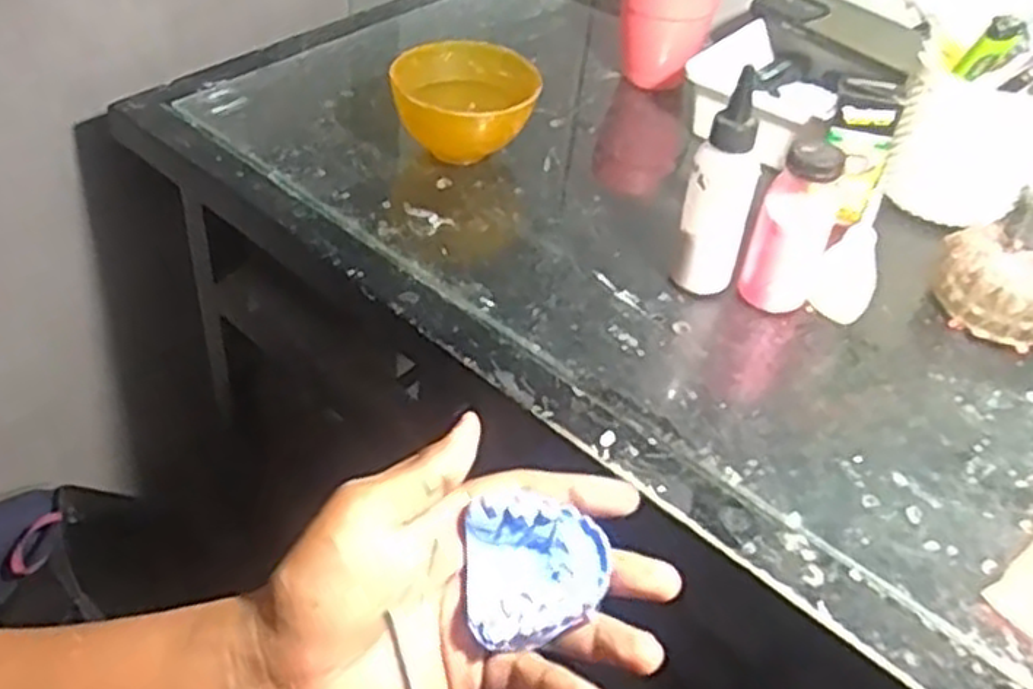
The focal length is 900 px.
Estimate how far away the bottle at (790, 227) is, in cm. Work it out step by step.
Endpoints: (825, 141), (762, 312)
True span ≈ 11.0 cm
Apparent span = √((825 - 762)² + (312 - 141)²) = 182 px
Distance from the camera = focal length × true span / apparent span = 900 × 11.0 / 182 = 54.4 cm
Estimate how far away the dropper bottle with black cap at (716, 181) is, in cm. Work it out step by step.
Endpoints: (754, 68), (692, 296)
True span ≈ 14.3 cm
Apparent span = √((754 - 692)² + (296 - 68)²) = 236 px
Distance from the camera = focal length × true span / apparent span = 900 × 14.3 / 236 = 54.5 cm
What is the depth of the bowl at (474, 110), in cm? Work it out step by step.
Endpoints: (390, 90), (542, 90)
True span ≈ 11.6 cm
Apparent span = 542 - 390 = 152 px
Distance from the camera = focal length × true span / apparent span = 900 × 11.6 / 152 = 68.7 cm
